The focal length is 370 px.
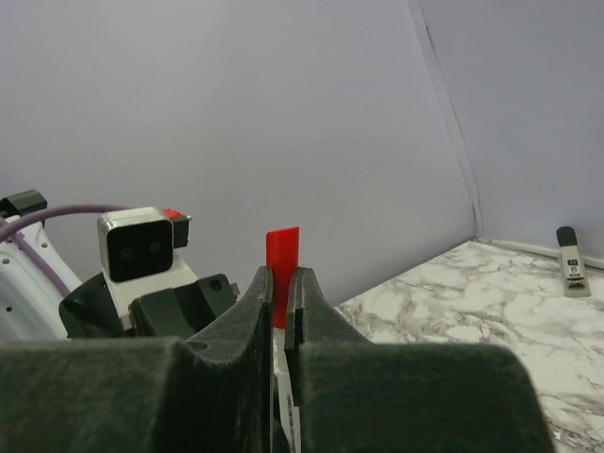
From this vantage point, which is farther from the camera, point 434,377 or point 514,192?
point 514,192

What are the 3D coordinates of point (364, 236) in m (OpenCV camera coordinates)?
(0.135, 0.018, 0.823)

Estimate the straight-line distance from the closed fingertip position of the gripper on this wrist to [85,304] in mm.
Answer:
207

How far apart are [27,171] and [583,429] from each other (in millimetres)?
836

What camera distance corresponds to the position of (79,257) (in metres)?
0.656

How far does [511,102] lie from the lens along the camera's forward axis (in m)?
0.681

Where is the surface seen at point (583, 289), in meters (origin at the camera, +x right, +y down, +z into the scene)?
(0.426, 0.093, 0.559)

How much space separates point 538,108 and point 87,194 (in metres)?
0.797

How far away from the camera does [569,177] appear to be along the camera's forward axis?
0.629 meters

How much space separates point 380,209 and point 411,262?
15.5 cm

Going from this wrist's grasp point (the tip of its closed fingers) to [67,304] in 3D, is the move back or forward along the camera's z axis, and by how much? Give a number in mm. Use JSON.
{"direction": "forward", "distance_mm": 129}

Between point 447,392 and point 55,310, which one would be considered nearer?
point 447,392

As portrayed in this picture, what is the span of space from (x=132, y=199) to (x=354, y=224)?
445 millimetres

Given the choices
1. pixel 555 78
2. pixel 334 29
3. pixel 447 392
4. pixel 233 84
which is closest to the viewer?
pixel 447 392

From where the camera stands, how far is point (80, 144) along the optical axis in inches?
24.76

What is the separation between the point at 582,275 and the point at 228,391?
66.8cm

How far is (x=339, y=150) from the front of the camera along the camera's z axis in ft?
2.537

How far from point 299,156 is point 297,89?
0.426 ft

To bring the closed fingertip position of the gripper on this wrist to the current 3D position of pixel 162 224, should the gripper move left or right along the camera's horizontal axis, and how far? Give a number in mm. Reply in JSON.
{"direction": "left", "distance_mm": 85}

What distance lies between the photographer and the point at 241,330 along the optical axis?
0.274 ft

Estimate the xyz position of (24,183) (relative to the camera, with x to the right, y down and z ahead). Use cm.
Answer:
(-46.7, -7.5, 61.4)

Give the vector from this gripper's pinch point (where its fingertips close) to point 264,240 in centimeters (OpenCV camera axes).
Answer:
(-7.2, 0.6, 60.7)

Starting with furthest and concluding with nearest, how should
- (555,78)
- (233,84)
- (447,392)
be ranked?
(233,84) > (555,78) > (447,392)

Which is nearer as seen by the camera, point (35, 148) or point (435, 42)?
point (35, 148)

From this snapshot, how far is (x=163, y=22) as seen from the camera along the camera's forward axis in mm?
639

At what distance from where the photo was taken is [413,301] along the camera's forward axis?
2.324 feet

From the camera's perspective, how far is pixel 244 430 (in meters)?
0.061
